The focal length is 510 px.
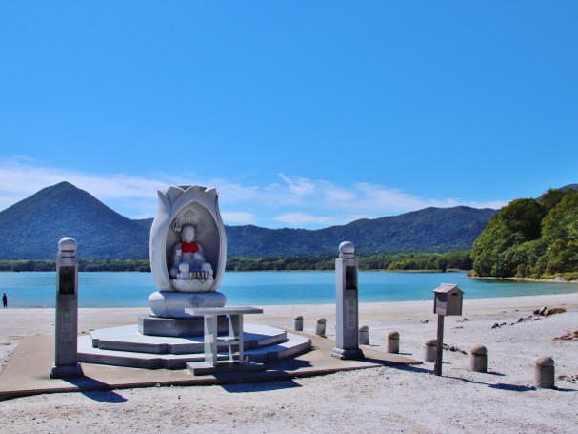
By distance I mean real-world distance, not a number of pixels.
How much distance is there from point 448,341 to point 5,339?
43.5ft

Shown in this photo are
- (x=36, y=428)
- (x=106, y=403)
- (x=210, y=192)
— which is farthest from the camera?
(x=210, y=192)

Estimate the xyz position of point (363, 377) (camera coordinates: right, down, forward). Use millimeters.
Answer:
(1303, 2816, 9068)

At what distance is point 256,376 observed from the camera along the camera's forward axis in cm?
864

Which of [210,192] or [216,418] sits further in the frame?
[210,192]

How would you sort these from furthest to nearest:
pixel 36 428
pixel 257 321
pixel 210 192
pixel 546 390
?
pixel 257 321, pixel 210 192, pixel 546 390, pixel 36 428

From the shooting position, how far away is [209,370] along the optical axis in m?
8.70

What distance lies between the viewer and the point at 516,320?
21551 millimetres

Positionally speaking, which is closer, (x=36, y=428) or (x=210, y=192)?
(x=36, y=428)

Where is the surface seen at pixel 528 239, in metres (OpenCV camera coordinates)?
(36.22, 3.48, 78.97)

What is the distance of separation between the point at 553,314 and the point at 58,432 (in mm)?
19740

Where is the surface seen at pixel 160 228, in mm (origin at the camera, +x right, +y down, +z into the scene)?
(-2973, 266, 11765)

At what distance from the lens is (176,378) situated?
8.41 meters

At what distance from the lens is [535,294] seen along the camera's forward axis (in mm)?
44516

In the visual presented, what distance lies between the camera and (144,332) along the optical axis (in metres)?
11.1

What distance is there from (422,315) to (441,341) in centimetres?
1787

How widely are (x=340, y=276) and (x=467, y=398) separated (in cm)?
351

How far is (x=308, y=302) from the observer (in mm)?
43666

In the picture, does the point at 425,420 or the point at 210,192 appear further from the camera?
the point at 210,192

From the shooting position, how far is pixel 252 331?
12.2 metres

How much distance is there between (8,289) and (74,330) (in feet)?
210

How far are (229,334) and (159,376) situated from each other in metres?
2.22

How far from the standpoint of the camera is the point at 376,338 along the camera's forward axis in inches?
637
